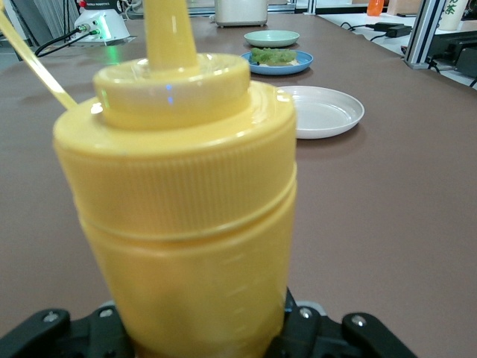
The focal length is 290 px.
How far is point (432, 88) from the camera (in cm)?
62.2
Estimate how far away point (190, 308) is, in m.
0.070
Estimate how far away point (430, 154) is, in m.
0.396
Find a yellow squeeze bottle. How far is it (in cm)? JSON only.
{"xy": [177, 158], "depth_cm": 5.2}
